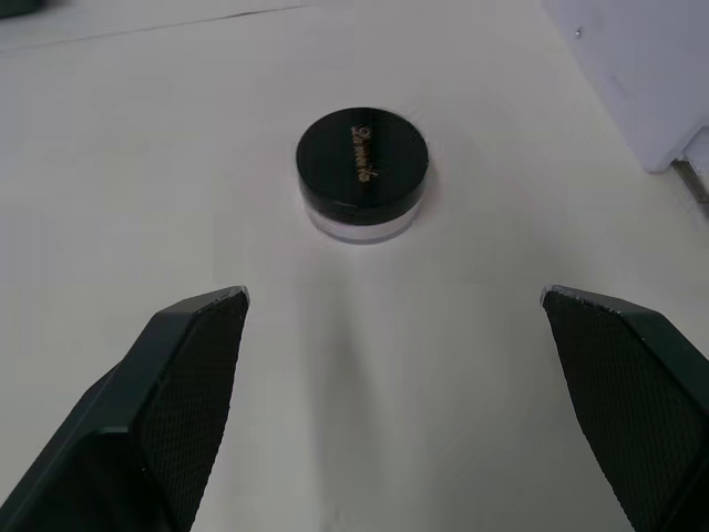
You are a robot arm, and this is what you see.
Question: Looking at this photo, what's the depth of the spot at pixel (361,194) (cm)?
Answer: 17.0 cm

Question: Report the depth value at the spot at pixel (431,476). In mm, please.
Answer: 137 mm

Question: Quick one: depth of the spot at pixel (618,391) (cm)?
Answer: 7.2 cm

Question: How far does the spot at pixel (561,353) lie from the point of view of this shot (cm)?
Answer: 9.4 cm

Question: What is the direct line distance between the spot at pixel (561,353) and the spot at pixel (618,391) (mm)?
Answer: 22 mm

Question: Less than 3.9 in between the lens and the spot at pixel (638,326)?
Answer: yes

